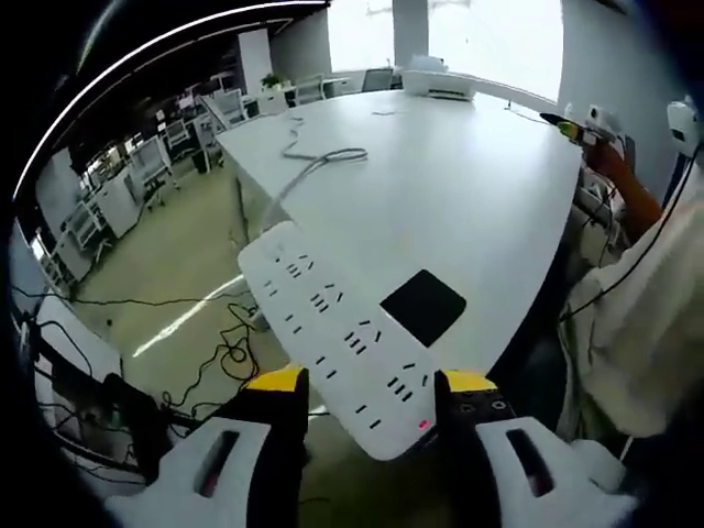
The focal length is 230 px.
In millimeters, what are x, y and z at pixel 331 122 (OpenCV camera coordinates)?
(-104, -407, 571)

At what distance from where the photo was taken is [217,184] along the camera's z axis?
2.151 meters

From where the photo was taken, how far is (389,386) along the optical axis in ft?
0.408

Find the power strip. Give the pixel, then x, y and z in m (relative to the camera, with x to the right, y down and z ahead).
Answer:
[336, 330], at (-0.022, 0.045, 0.152)

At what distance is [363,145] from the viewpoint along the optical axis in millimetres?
408

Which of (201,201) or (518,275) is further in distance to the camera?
(201,201)

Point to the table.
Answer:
(462, 187)

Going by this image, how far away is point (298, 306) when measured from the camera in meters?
0.166

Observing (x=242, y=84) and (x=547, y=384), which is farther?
(x=242, y=84)

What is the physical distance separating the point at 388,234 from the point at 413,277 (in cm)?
5.8

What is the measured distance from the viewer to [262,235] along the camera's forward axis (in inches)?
8.78

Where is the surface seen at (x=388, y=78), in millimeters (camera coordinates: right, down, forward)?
(271, -2413, 2289)

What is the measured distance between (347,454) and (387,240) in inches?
33.02

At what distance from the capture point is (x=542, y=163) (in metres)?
0.386

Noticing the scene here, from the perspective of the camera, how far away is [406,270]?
199 millimetres

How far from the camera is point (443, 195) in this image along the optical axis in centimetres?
27.6

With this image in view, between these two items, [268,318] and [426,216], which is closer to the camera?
[268,318]

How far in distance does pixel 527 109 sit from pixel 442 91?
3.171ft

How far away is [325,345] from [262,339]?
957mm
